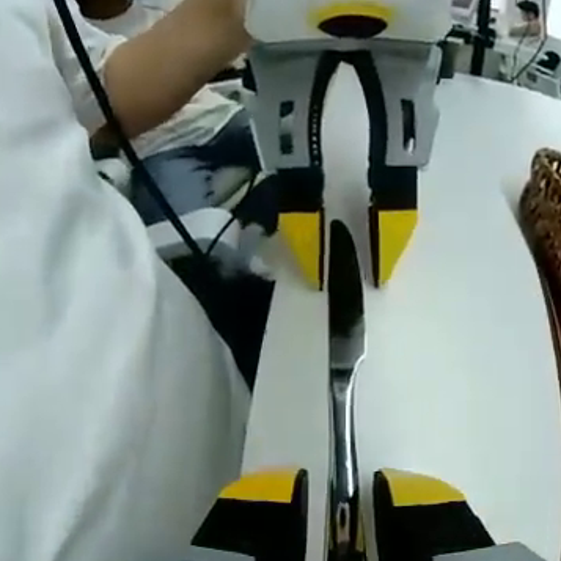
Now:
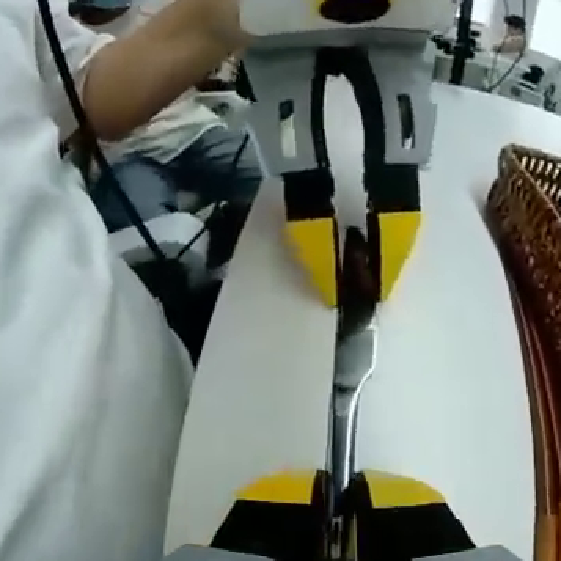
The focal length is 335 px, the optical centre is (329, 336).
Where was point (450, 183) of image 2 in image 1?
[483, 185]
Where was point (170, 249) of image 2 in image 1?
[203, 243]
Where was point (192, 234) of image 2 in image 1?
[220, 227]
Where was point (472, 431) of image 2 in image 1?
[511, 427]
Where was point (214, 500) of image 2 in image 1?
hidden
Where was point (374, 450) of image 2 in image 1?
[426, 446]
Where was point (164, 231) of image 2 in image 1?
[197, 227]
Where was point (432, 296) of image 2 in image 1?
[473, 298]
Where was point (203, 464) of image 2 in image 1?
[265, 464]
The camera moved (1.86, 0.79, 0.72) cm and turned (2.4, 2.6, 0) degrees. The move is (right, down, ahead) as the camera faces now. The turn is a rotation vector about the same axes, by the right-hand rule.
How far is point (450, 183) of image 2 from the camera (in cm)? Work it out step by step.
Match in image 1: (483, 185)
Lens distortion: too large to triangulate
Depth ≈ 26.6 cm
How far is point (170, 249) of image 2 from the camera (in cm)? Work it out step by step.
Match in image 1: (203, 243)
Lens distortion: too large to triangulate
Depth ≈ 34.0 cm
